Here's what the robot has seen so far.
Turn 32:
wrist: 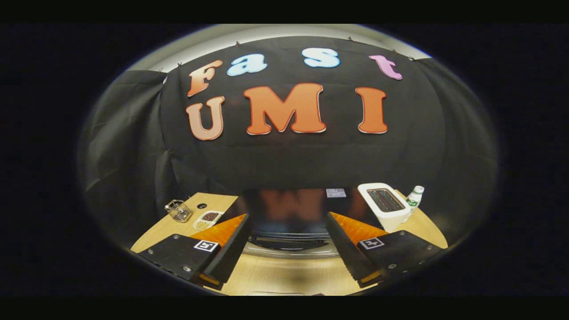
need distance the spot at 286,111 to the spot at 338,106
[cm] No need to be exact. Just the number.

27

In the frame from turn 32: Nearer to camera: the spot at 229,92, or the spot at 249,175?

spot at 229,92

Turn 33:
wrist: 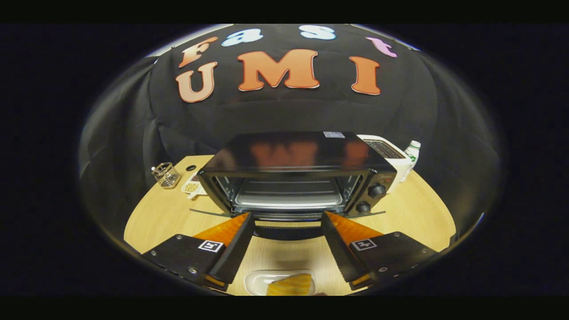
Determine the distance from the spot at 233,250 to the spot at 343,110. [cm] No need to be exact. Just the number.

70

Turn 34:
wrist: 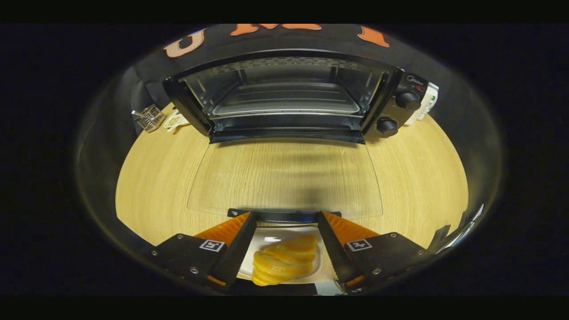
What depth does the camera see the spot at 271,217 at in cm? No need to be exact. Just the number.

18

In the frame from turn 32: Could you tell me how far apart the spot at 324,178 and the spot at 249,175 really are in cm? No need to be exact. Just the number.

44

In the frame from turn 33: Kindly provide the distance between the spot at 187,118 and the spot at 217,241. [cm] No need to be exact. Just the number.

84

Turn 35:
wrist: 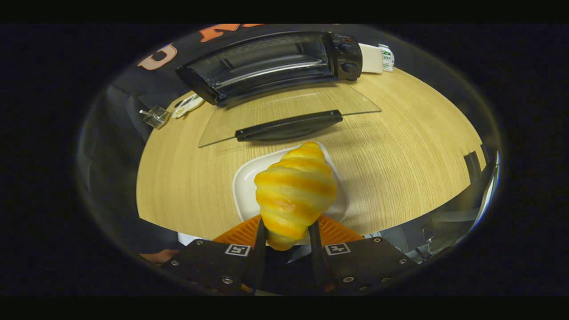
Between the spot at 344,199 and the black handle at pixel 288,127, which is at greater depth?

black handle at pixel 288,127

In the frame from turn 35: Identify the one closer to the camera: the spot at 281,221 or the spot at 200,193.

spot at 281,221

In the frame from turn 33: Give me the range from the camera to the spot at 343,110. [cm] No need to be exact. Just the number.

50

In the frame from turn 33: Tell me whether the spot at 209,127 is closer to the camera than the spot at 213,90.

nope

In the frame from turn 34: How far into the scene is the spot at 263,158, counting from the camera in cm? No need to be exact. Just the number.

26

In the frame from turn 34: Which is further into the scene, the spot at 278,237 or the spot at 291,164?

spot at 291,164

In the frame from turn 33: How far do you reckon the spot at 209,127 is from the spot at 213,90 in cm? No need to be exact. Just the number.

25

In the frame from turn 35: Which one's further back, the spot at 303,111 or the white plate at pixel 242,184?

spot at 303,111

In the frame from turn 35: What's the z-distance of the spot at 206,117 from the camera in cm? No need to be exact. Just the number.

33

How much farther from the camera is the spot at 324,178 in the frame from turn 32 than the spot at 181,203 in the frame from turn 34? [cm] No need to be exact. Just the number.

41

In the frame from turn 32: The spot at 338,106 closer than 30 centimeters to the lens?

nope

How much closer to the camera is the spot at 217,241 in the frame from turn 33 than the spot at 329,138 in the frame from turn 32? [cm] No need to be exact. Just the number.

46

